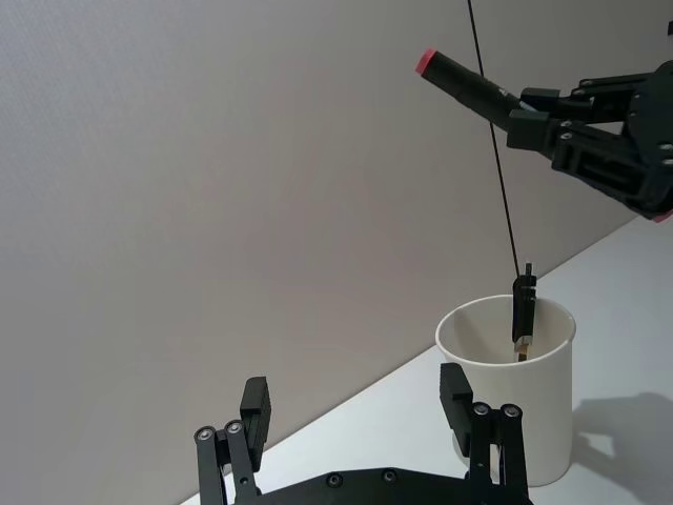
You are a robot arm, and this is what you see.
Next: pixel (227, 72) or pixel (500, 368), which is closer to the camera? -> pixel (500, 368)
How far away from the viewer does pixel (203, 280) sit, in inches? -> around 13.6 inches
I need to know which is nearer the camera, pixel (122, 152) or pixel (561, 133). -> pixel (561, 133)
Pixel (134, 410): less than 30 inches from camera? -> yep
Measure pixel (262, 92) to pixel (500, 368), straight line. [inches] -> around 10.9 inches
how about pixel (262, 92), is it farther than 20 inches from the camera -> nope
